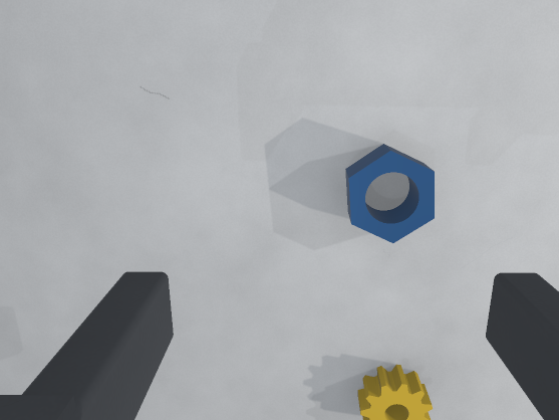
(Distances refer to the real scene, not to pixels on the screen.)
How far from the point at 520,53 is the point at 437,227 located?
9.0 cm

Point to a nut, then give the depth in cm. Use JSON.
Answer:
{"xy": [403, 213], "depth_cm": 20.7}

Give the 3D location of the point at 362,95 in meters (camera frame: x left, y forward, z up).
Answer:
(-0.040, 0.204, 0.054)

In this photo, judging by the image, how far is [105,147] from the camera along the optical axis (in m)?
0.221

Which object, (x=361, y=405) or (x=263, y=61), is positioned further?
(x=361, y=405)

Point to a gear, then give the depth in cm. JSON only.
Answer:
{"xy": [391, 393], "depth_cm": 23.3}

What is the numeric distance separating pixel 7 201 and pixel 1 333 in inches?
3.22

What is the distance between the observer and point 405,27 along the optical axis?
0.636 feet

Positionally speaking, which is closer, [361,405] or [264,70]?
[264,70]

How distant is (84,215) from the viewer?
23.3 cm

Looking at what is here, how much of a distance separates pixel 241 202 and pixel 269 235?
23mm

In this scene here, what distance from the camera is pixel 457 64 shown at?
0.646ft

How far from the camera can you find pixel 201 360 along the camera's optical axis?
255mm

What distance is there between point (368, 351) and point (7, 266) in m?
0.206

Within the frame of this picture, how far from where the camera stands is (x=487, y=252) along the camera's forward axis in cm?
22.3

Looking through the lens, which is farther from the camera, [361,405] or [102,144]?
[361,405]

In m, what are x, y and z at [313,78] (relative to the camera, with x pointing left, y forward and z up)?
(-0.016, 0.203, 0.062)

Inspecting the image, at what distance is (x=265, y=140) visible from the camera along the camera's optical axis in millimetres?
214

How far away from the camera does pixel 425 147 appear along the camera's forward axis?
0.209 m
